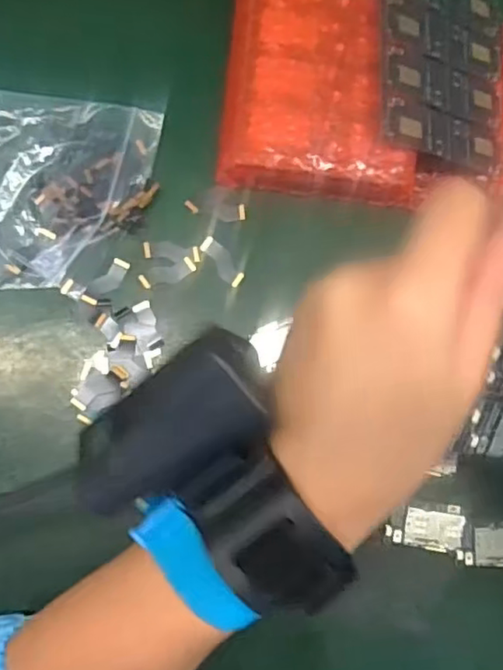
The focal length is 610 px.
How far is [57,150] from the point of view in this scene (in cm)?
30.6

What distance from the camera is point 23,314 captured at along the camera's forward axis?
0.984ft

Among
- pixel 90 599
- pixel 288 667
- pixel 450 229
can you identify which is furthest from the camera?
pixel 288 667

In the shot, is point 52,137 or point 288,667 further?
point 52,137

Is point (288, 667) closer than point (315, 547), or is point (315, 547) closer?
point (315, 547)

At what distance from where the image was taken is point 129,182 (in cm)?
29.5

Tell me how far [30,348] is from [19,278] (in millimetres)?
34

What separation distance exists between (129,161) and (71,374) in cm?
10.7

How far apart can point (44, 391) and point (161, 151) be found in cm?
13.1

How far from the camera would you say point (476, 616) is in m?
0.29

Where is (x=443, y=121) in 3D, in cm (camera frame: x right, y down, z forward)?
(9.5, -10.5, 30.1)

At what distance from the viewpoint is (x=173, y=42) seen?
0.32m

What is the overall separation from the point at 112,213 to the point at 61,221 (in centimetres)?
2.6

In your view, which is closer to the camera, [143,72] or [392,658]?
[392,658]

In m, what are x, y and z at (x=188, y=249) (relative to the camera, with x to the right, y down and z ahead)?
(-0.031, -0.042, 0.307)

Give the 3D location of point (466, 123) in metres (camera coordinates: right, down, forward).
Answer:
(0.109, -0.107, 0.309)

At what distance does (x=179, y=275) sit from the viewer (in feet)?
1.00

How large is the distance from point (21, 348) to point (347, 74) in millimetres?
205

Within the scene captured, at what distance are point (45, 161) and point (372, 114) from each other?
0.16m

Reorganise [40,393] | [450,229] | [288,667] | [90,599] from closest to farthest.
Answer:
[450,229], [90,599], [288,667], [40,393]

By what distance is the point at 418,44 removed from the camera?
298 millimetres

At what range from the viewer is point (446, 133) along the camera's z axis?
0.989 ft

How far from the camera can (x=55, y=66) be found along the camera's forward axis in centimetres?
31.8
